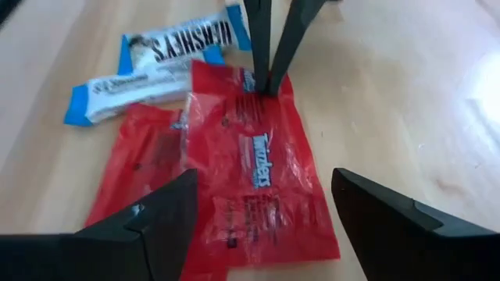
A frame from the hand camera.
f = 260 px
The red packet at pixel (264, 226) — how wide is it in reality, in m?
Around 0.058 m across.
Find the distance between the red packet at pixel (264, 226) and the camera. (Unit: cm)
That's 10.5 cm.
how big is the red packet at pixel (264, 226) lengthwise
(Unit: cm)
Maybe 8.3 cm.
